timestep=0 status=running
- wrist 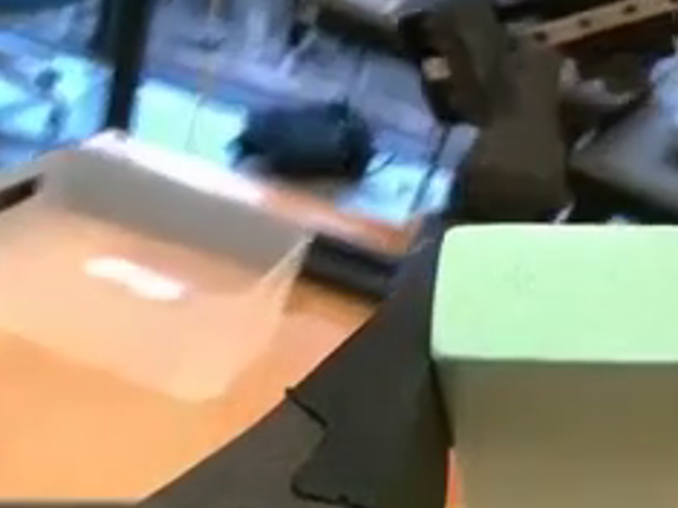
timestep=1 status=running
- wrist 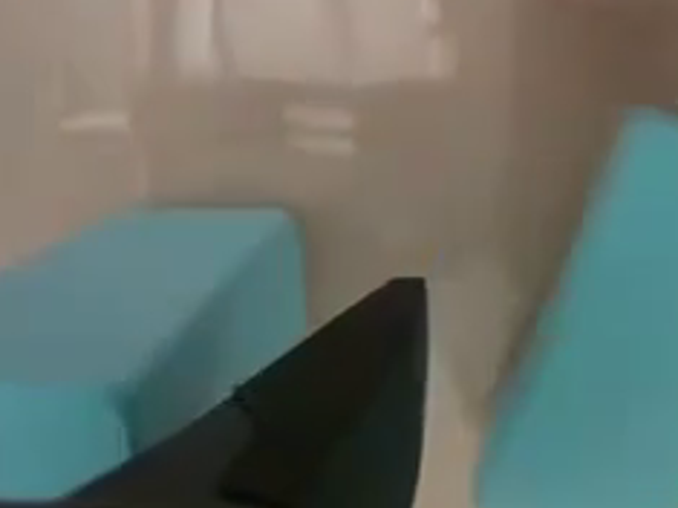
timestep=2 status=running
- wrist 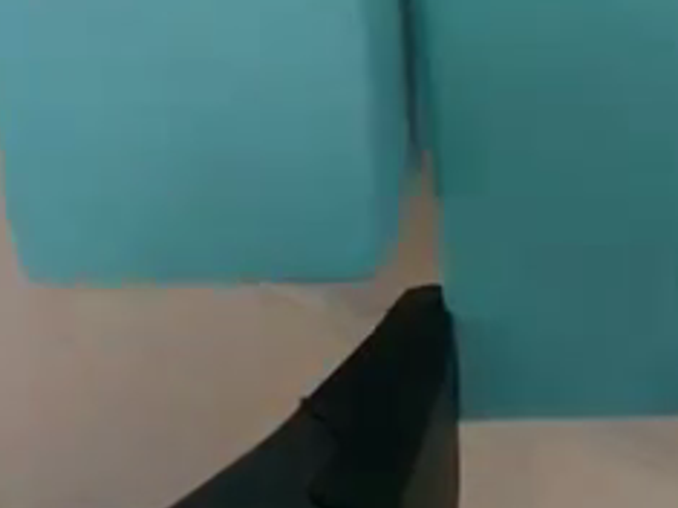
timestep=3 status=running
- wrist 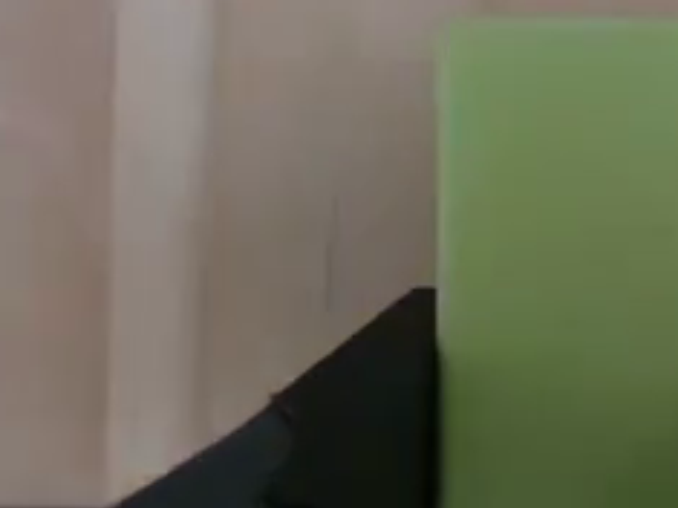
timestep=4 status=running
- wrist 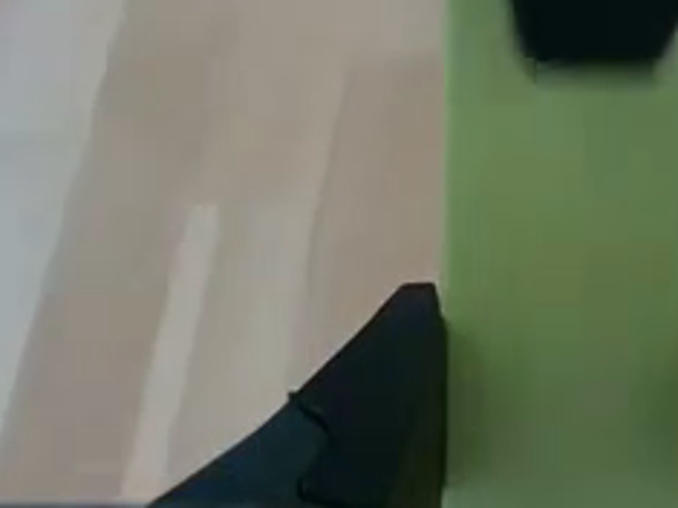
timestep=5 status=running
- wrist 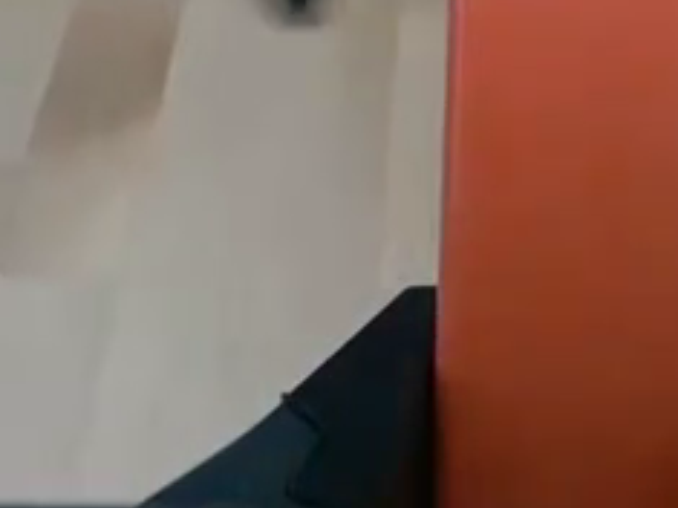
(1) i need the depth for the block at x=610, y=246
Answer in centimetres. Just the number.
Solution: 8
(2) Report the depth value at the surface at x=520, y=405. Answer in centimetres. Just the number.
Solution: 9
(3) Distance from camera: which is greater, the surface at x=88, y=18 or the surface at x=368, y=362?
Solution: surface at x=88, y=18
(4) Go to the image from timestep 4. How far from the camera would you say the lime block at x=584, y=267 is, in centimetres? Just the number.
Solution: 9
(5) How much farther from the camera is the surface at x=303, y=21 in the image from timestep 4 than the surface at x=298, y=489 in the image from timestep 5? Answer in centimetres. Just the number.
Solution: 26
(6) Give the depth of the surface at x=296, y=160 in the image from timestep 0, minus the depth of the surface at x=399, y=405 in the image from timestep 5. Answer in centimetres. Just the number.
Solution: 325
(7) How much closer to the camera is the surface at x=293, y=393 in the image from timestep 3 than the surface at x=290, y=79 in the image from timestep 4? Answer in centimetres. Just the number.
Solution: 24
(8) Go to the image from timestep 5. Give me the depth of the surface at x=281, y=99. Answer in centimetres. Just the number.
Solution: 39
